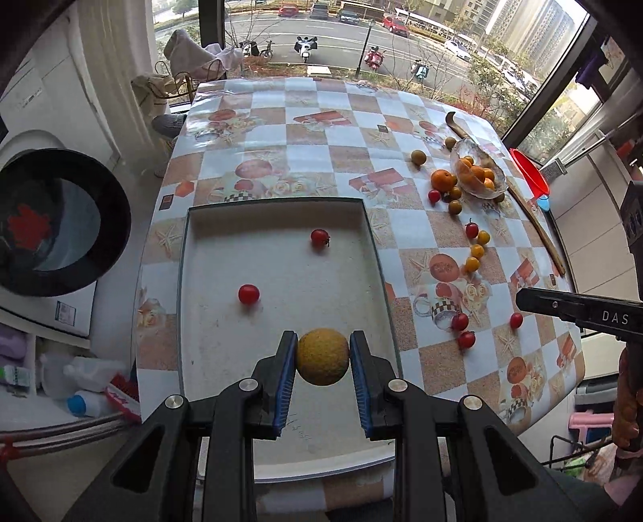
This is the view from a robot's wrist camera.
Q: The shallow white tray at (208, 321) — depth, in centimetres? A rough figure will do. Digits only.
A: 24
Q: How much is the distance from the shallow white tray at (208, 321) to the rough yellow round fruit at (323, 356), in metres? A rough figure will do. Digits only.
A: 0.18
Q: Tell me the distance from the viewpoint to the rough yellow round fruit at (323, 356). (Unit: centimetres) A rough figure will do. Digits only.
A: 10
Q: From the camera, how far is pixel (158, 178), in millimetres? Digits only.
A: 916
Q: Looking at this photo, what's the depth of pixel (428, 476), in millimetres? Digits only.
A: 40
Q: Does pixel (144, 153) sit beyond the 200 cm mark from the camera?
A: No.
